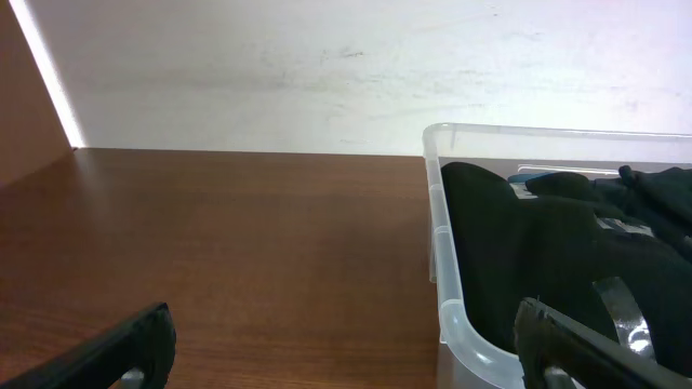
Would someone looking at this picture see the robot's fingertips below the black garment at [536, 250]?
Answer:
Yes.
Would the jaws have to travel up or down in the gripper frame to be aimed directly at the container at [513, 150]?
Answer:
It's down in the gripper's frame.
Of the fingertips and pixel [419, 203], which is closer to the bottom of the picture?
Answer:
The fingertips are closer to the bottom edge than pixel [419, 203].
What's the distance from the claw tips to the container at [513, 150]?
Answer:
Roughly 0.319 metres.
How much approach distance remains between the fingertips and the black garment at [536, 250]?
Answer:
Something like 0.087 metres.
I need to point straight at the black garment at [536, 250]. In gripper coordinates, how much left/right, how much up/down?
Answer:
It's 0.104 metres right and 0.038 metres down.
